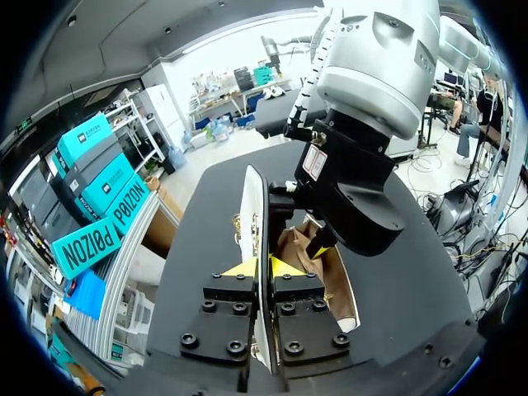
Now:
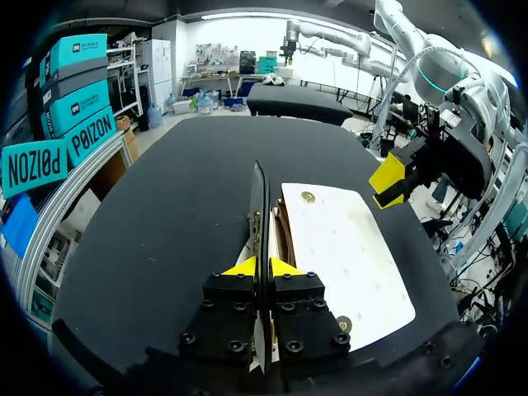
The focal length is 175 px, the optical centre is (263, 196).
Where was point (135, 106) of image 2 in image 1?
[155, 154]
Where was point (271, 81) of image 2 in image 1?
[271, 94]
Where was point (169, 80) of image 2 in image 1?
[178, 119]
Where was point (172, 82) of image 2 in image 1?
[181, 120]
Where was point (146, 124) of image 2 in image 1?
[171, 167]
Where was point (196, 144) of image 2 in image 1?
[225, 196]
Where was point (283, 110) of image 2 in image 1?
hidden
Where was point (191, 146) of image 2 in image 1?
[221, 199]
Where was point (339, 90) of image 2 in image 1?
hidden
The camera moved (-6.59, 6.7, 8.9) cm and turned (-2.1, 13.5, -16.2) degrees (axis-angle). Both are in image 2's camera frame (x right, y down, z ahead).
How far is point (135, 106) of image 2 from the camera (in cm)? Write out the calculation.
Match in image 1: (155, 154)
Lens distortion: too large to triangulate
Depth ≈ 248.4 cm
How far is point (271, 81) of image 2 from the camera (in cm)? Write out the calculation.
Match in image 1: (271, 94)
Lens distortion: too large to triangulate
Depth ≈ 165.9 cm
